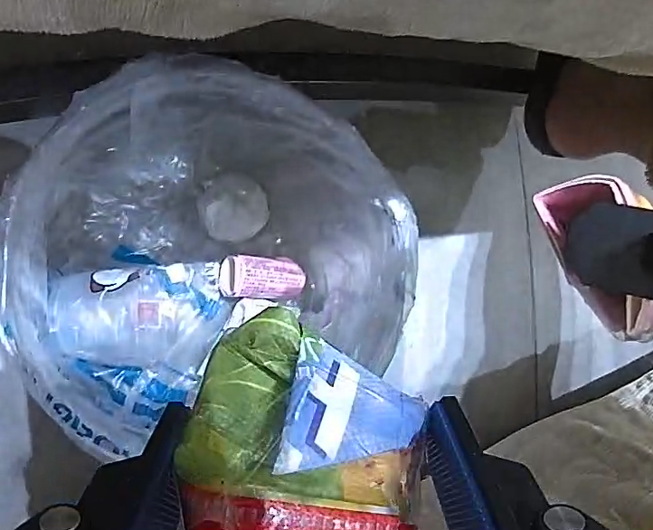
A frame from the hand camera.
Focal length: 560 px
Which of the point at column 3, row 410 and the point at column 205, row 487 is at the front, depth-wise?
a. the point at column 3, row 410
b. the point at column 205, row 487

b

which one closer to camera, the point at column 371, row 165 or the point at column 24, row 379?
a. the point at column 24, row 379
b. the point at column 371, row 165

a

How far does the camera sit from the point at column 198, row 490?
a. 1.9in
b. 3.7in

b

